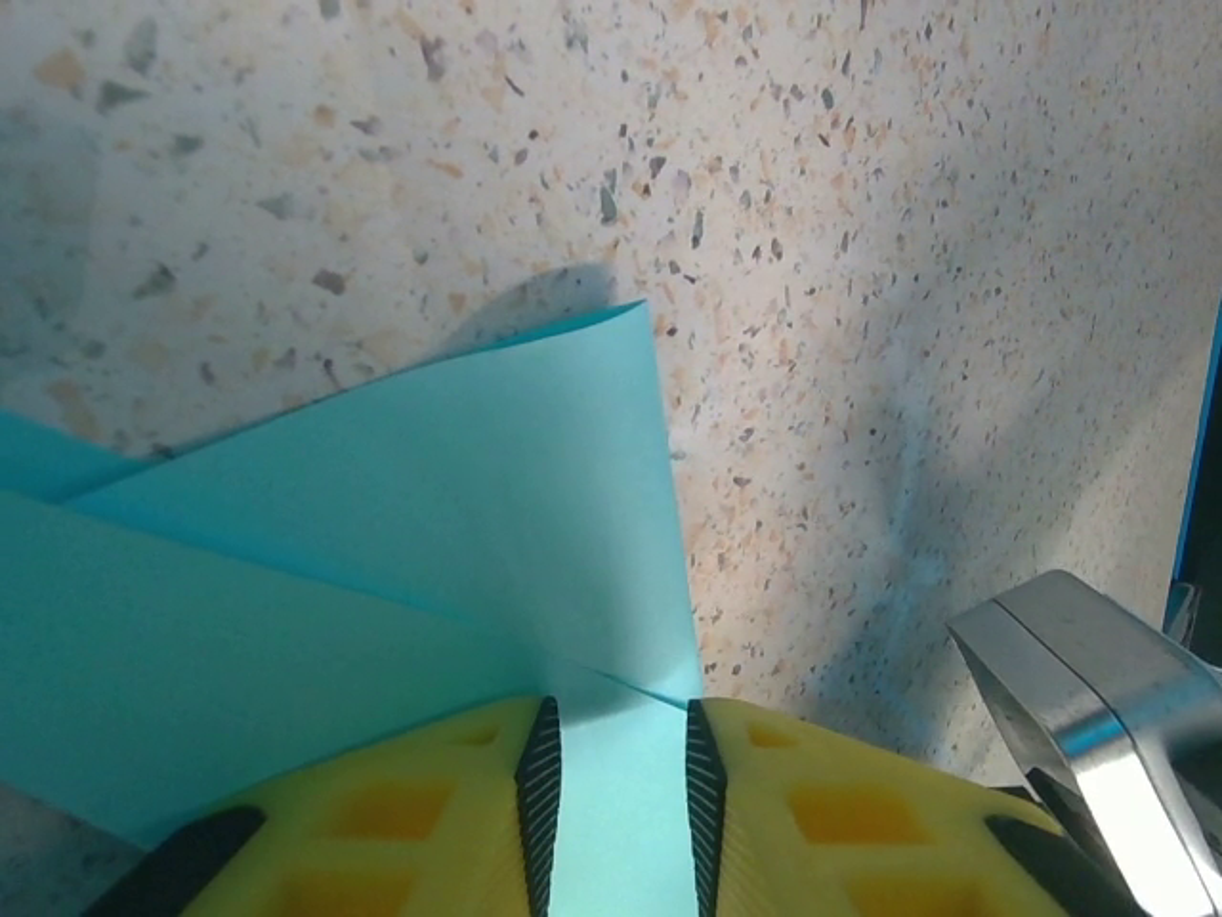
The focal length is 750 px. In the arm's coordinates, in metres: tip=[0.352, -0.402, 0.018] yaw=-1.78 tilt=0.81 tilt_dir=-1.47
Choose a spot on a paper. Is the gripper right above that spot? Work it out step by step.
Paper: pixel (489, 486)
Going straight down, the gripper lands at: (577, 704)
Offset right in the image ≈ -0.012 m
Offset up in the image ≈ 0.033 m
Image right, in the arm's axes = (cos(yaw), sin(yaw)) = (cos(-1.78), sin(-1.78)) = (-0.208, -0.978)
Image up, in the arm's axes = (-sin(yaw), cos(yaw)) = (0.978, -0.208)
Move = offset right · image right + offset up · image up = -0.012 · (-0.208, -0.978) + 0.033 · (0.978, -0.208) = (0.035, 0.005) m
Target = tip + move = (0.352, -0.402) + (0.035, 0.005) = (0.387, -0.397) m
Distance to move = √(0.035² + 0.005²) = 0.035 m
Lined up (within 0.02 m)? 0.035 ≥ 0.02, so no
